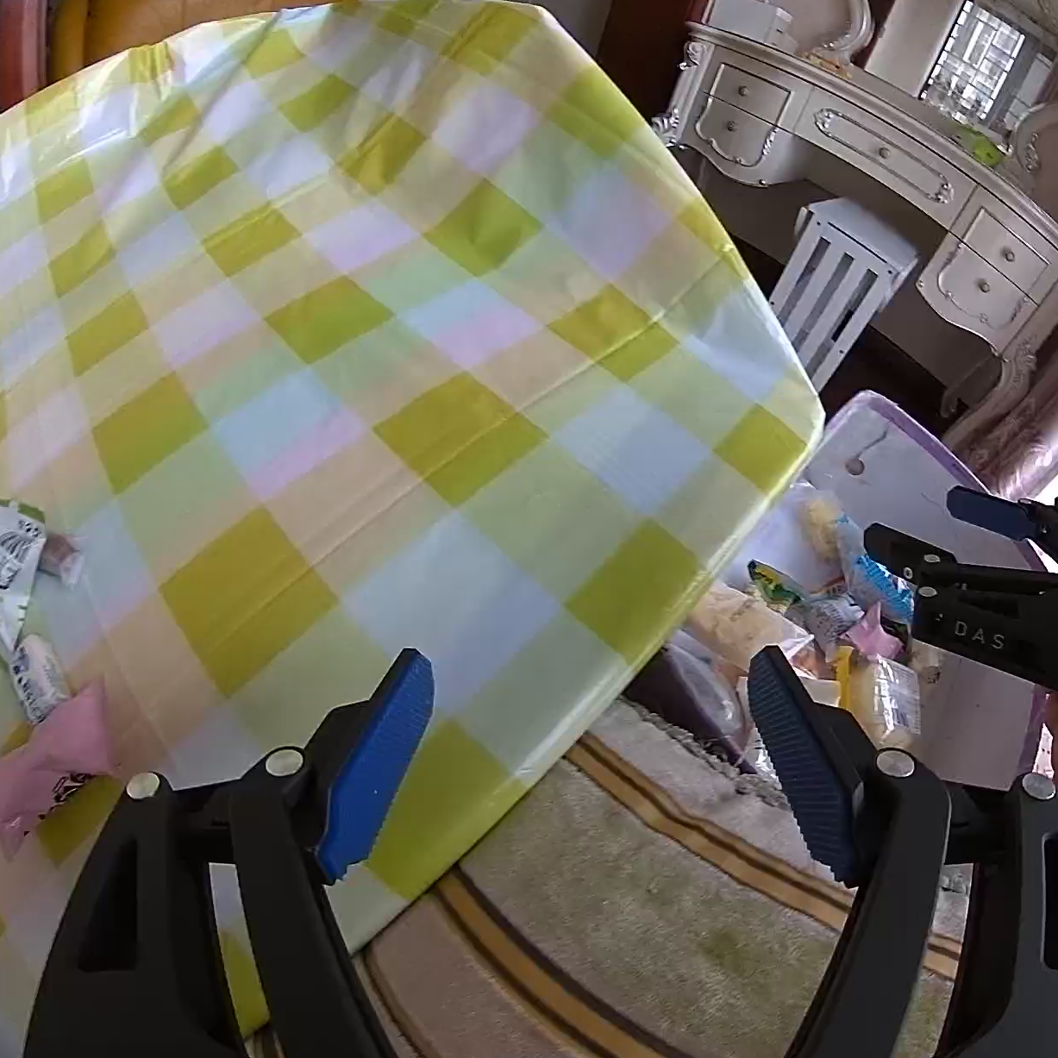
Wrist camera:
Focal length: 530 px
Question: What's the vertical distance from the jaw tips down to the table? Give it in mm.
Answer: 48

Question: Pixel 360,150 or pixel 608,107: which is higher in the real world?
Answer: pixel 608,107

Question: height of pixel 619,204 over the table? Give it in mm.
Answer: 50

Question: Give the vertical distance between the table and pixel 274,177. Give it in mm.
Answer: 26

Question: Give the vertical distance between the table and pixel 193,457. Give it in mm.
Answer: 0

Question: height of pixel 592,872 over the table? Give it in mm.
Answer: 19

